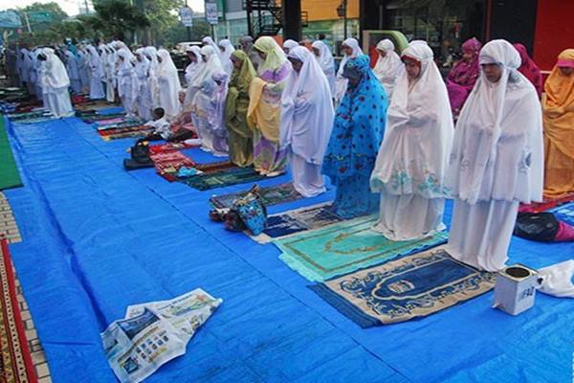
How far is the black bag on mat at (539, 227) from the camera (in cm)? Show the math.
Opposite edges: (514, 227), (558, 227)
Actual span ≈ 35.1 cm
Span in pixels = 558 - 514 = 44 px
Focal length ≈ 490 px
Depth = focal length * actual span / span in pixels = 490 * 35.1 / 44 = 390.9 cm
